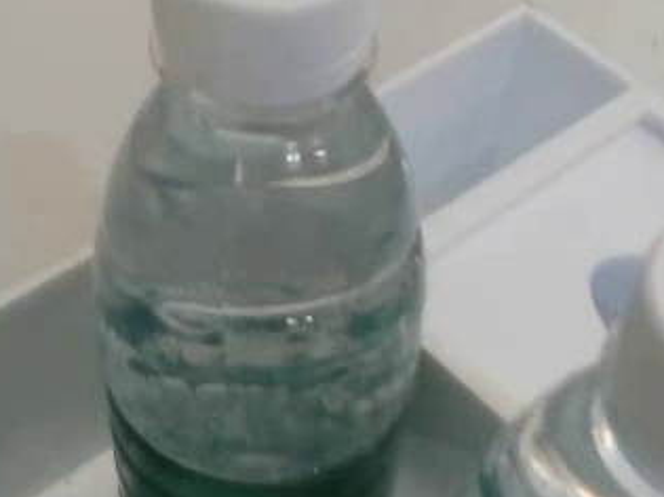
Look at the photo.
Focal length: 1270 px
Estimate the camera's range to pixel column 597, row 426. Answer in cm.
15.8 cm, roughly.
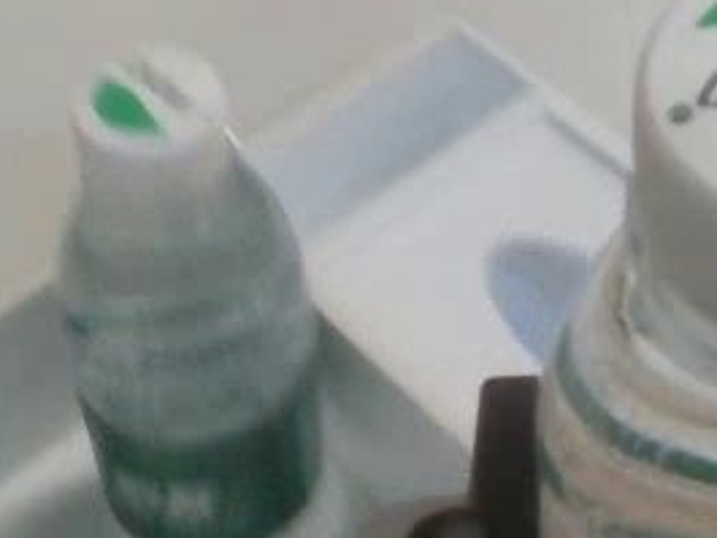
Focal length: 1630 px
Estimate the camera's range to pixel column 328, row 398. Answer in cm.
47.6 cm, roughly.
